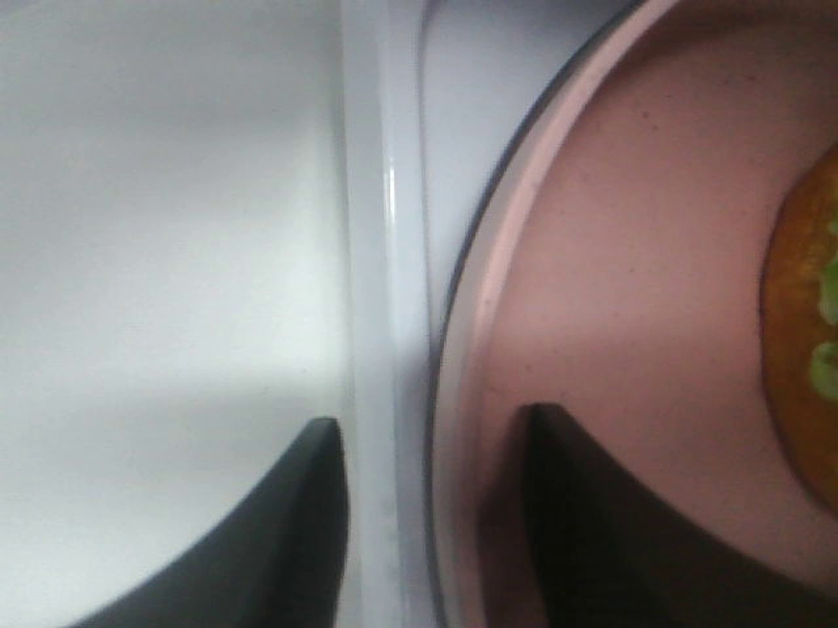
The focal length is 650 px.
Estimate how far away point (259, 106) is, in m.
0.161
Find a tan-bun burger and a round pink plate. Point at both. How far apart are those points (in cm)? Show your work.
Tan-bun burger: at (798, 365), depth ≈ 13.0 cm
Round pink plate: at (617, 262), depth ≈ 13.2 cm
Gap across the image ≈ 4.0 cm
Depth gap = 13.2 − 13.0 = 0.2 cm
Distance = √(gap across the image² + depth gap²) = √(4.0² + 0.2²) = 4.0 cm
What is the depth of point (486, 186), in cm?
13.3
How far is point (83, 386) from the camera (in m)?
0.145
